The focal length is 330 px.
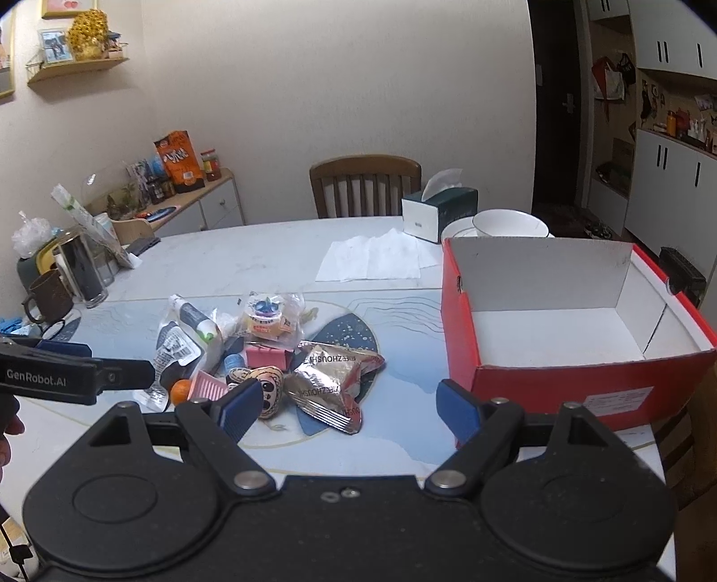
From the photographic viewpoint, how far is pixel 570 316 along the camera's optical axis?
1.255 ft

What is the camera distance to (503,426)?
76mm

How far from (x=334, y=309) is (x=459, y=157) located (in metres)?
1.03

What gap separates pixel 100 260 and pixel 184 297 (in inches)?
12.20

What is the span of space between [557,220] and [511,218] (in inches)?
99.57

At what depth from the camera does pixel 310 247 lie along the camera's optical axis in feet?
2.09

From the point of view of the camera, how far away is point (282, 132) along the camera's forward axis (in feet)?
3.95

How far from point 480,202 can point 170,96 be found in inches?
56.62

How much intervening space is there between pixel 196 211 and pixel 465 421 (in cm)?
120.1

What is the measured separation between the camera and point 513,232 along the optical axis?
456 mm

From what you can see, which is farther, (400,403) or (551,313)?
(551,313)

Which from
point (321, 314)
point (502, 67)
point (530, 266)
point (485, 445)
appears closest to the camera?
point (485, 445)

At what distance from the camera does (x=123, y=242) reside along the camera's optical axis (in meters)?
0.85

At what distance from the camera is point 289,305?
420 mm

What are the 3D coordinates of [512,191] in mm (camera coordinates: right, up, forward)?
(676, 478, 1224)

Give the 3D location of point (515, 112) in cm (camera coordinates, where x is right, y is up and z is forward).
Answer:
(64.2, 75.5, 102.7)

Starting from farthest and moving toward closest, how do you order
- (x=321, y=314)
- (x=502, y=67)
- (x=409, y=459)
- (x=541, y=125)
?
(x=541, y=125) → (x=502, y=67) → (x=321, y=314) → (x=409, y=459)

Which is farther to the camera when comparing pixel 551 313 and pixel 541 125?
pixel 541 125

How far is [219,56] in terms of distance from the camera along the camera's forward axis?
1002 mm

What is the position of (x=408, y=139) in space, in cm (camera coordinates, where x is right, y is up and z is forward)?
(22.3, 64.6, 117.0)

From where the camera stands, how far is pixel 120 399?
35.2cm

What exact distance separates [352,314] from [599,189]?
290.8 centimetres

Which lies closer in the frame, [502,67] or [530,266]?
[530,266]
